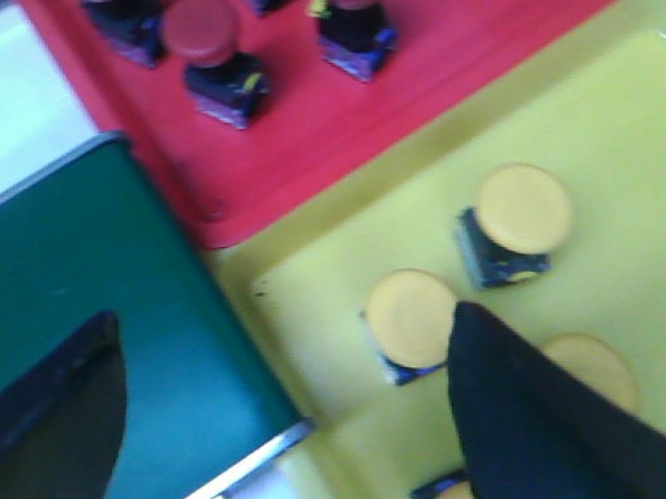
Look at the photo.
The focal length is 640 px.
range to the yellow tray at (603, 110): 354mm.
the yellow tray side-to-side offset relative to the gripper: Right 171mm.
